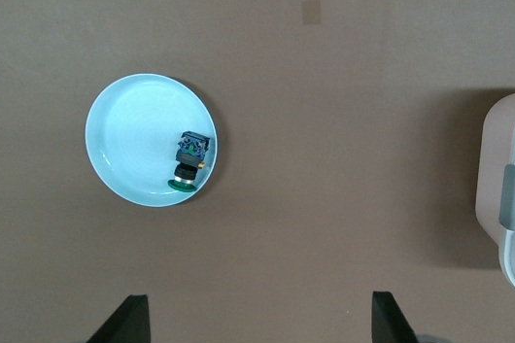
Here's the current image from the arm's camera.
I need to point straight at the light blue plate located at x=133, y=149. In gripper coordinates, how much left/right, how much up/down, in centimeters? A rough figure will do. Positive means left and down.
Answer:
21, -4
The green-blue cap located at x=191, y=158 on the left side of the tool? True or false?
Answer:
True
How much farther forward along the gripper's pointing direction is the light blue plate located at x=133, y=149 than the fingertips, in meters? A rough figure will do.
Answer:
0.37
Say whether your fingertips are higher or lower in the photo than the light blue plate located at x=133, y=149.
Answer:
Lower
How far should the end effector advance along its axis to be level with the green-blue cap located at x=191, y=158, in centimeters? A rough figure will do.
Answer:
34
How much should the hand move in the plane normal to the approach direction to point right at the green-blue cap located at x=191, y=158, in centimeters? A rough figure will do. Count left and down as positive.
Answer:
12, -3
